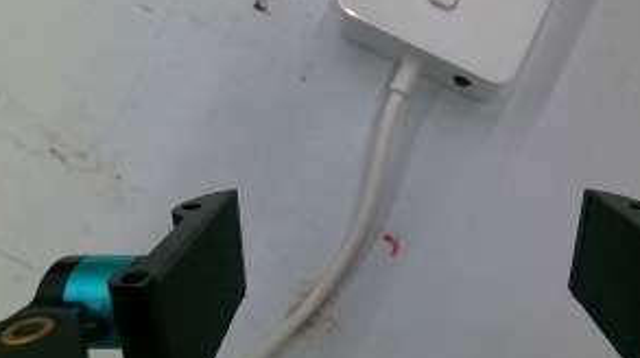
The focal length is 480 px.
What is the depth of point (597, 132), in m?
0.234
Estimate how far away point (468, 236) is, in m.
0.233
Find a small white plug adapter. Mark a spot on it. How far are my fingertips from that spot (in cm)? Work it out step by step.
Where the fingertips would meet: at (407, 245), depth ≈ 11.4 cm
Small white plug adapter: at (448, 7), depth ≈ 20.6 cm
Forward = object depth - fingertip depth = 20.6 - 11.4 = 9.2 cm
Right of the fingertips ≈ 2.6 cm
Down from the fingertips ≈ -9.8 cm
Total distance = √(forward² + right² + down²) = √(9.2² + 2.6² + (-9.8)²) = 13.7 cm
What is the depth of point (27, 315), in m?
0.069
